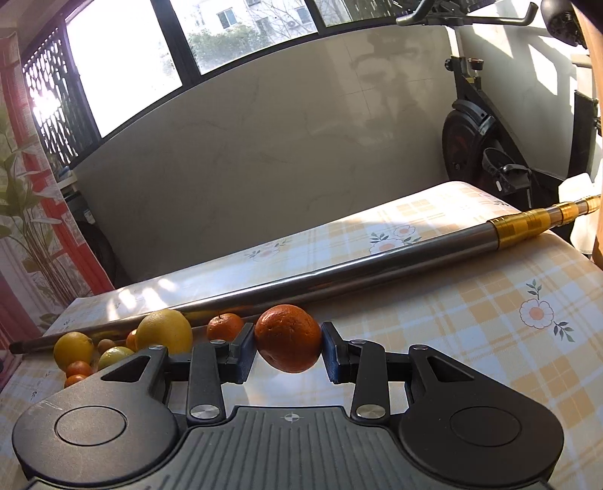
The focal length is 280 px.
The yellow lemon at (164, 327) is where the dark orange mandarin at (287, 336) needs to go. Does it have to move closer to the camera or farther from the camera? farther
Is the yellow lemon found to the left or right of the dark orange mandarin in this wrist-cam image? left
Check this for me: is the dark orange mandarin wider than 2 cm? yes
